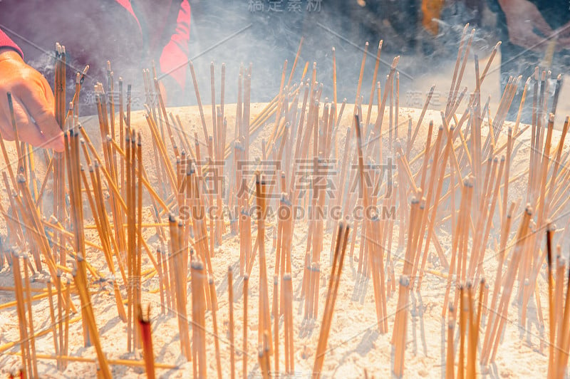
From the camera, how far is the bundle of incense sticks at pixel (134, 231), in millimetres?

582 millimetres

